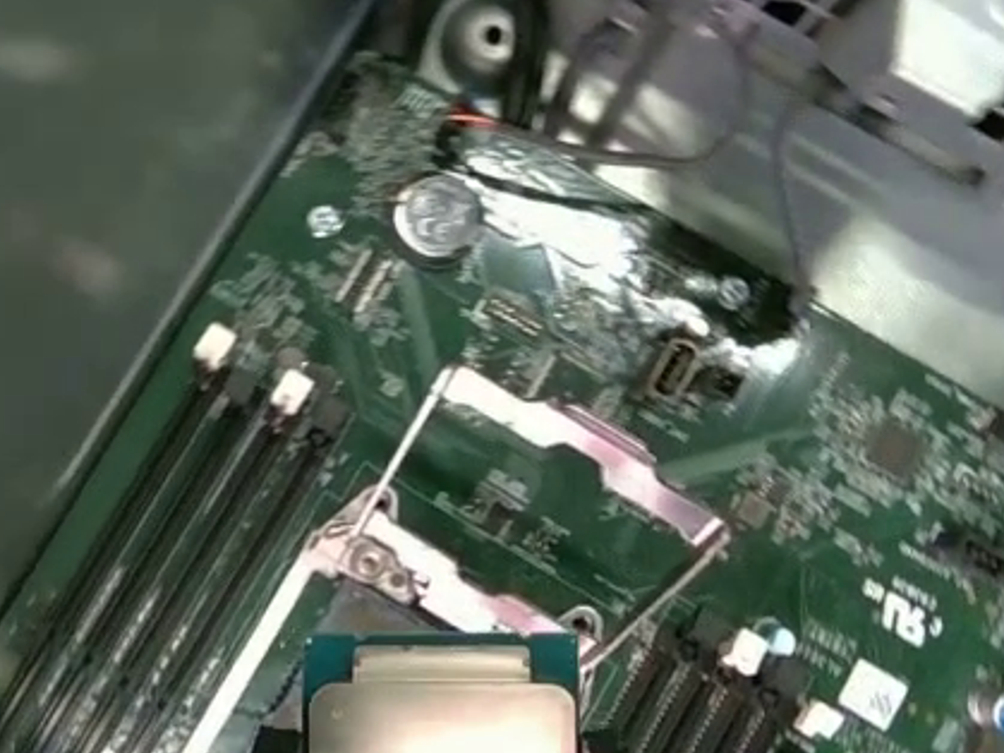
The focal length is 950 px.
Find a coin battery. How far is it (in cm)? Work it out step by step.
Pixel: (437, 217)
Edges: (404, 187), (465, 248)
Span in the image = sqrt((465 - 404)**2 + (248 - 187)**2) = 86 px
Physical span ~ 2.1 cm
Distance from the camera = focal length * physical span / span in the image = 950 * 2.1 / 86 = 23.2 cm
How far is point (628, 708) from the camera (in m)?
0.22
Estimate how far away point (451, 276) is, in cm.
23.1
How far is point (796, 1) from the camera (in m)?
0.23
